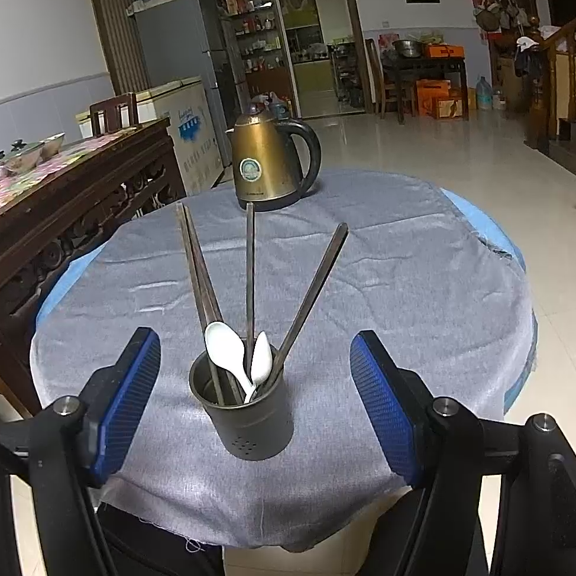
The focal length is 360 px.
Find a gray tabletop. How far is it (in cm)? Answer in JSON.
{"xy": [412, 282], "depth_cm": 48.6}
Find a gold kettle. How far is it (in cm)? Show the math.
Position in the image: (270, 158)
Edge pixels: (269, 111), (283, 207)
Apparent span = sqrt((283 - 269)**2 + (207 - 111)**2) = 97 px
Actual span ~ 21.3 cm
Distance from the camera = focal length * actual span / apparent span = 360 * 21.3 / 97 = 79.1 cm
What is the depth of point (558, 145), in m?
2.092
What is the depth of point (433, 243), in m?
0.557
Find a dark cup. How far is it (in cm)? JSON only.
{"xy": [246, 418], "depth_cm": 26.3}
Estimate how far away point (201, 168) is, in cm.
260.9
